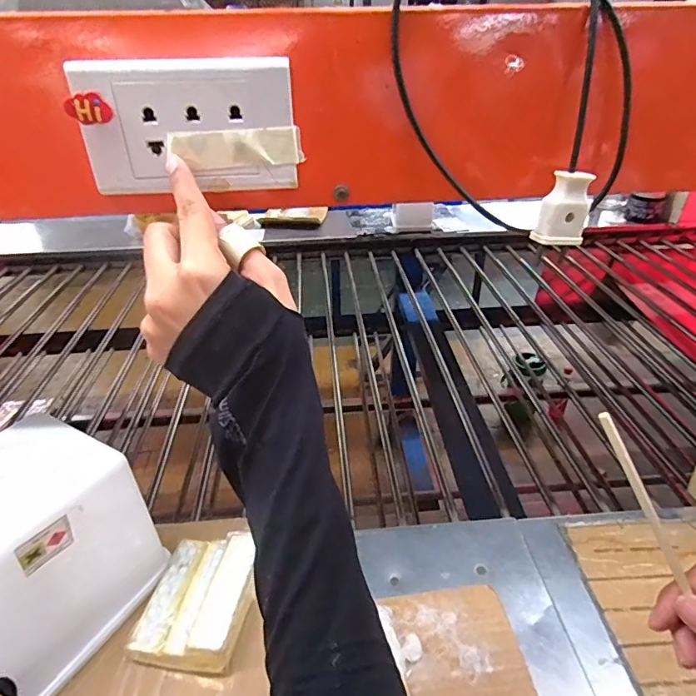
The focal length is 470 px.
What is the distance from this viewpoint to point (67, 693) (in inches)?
15.26

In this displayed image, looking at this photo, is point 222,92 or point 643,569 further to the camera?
point 643,569

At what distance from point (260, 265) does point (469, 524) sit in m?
0.40

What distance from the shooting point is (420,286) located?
1.27 meters

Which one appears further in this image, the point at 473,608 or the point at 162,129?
the point at 473,608

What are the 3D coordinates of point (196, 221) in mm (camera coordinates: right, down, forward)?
(-80, -67, 250)

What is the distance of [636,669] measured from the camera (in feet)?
1.32

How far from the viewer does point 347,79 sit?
10.84 inches

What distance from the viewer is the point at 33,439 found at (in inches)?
16.12

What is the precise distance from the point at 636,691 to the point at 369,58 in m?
0.52

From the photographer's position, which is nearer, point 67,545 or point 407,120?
point 407,120

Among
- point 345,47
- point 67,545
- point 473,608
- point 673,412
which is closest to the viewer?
point 345,47

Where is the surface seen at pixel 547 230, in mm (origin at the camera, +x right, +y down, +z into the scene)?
(128, -75, 302)

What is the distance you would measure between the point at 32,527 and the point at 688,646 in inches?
17.12

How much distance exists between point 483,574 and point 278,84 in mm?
470

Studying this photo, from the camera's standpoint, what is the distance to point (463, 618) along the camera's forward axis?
437 mm

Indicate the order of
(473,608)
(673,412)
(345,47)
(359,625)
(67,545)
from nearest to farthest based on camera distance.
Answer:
(359,625), (345,47), (67,545), (473,608), (673,412)

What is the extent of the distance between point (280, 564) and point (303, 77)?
10.51 inches

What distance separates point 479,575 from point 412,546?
0.07 m

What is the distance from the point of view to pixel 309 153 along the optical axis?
11.61 inches

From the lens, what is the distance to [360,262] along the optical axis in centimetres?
126.2

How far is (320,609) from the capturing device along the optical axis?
0.759 ft

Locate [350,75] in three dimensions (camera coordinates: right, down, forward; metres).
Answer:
(0.002, -0.158, 0.274)
